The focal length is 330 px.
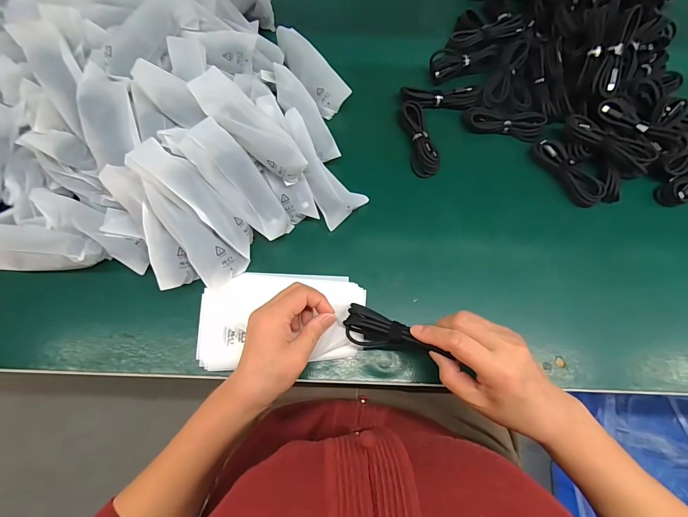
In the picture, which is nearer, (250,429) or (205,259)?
(205,259)

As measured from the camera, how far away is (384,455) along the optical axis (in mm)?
224

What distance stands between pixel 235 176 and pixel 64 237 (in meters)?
0.194

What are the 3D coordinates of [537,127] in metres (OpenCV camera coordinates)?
(0.270, -0.182, 0.464)

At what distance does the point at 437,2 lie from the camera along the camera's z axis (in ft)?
1.993

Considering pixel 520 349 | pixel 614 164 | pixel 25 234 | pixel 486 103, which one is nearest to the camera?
pixel 520 349

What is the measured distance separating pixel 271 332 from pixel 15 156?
0.394m

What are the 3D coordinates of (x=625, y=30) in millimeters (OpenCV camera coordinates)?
(372, -301, 439)

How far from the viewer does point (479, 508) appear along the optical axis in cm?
19.3

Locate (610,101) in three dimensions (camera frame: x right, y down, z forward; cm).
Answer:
(35.7, -21.0, 44.5)

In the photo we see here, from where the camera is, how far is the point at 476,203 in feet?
1.465

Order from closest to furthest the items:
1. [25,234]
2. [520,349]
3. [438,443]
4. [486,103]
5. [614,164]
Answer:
[438,443] → [520,349] → [25,234] → [614,164] → [486,103]

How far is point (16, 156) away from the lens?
1.307 feet

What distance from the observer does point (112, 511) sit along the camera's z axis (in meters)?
0.272

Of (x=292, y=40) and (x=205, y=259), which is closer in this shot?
(x=205, y=259)

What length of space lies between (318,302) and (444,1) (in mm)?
615

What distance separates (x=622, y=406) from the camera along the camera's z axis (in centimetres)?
106.8

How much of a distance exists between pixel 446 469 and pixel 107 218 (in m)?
0.423

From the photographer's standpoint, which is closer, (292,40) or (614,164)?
(614,164)

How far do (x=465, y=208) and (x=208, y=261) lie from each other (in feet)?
1.083

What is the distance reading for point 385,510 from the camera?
0.192 m

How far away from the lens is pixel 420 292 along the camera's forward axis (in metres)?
0.402

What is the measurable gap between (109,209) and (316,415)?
13.34 inches
